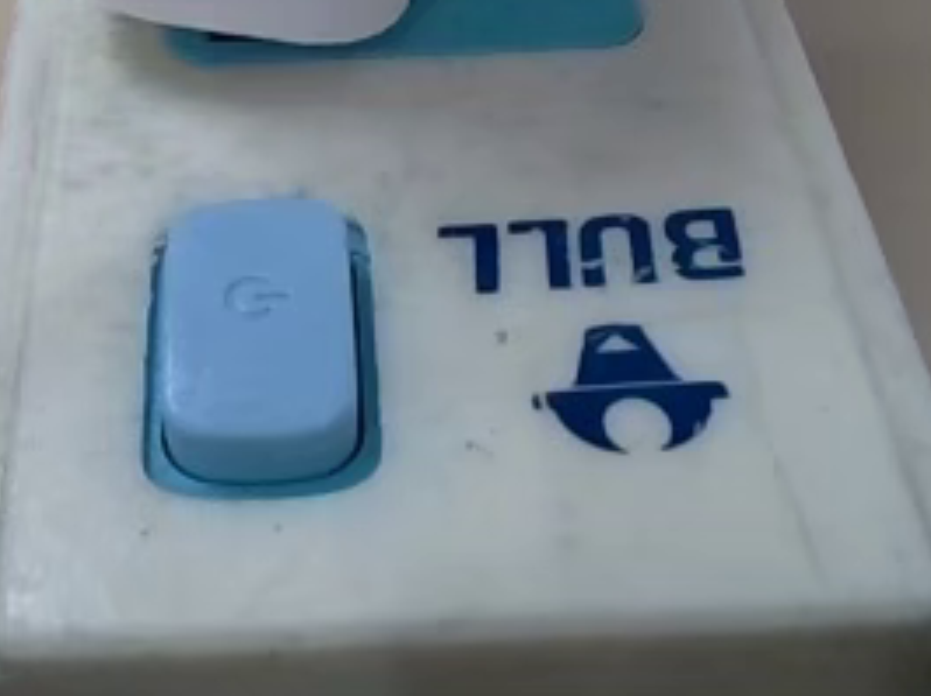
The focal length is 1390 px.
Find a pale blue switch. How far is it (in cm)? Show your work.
Position in the image: (260, 403)
Endpoints: (157, 347), (356, 336)
Apparent span = √((356 - 157)² + (347 - 336)²) = 199 px
Actual span ≈ 1.1 cm
Distance from the camera = focal length × actual span / apparent span = 1390 × 1.1 / 199 = 7.7 cm
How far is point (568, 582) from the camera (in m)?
0.068
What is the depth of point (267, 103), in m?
0.092
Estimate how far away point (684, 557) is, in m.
0.069
